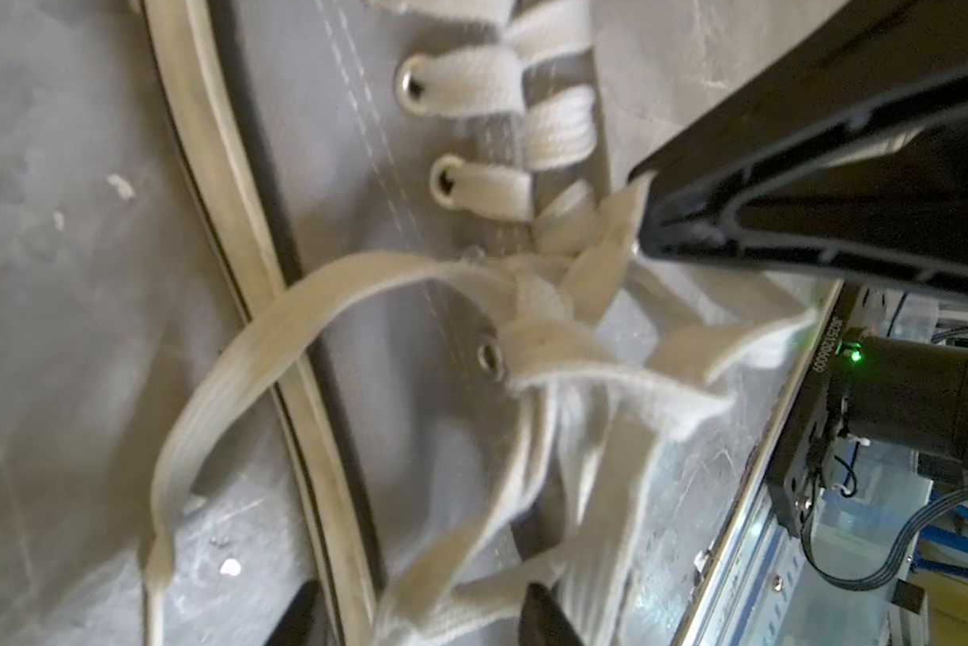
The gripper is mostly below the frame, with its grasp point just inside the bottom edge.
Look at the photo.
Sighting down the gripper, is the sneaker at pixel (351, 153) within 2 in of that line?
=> No
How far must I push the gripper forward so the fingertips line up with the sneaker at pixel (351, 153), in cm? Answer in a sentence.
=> The forward distance from the fingertips along the gripper's pointing direction to the sneaker at pixel (351, 153) is 3.1 cm.
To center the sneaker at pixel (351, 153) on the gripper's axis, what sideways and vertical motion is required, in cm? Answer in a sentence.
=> The gripper should go 1.1 cm to the left and 7.0 cm up.
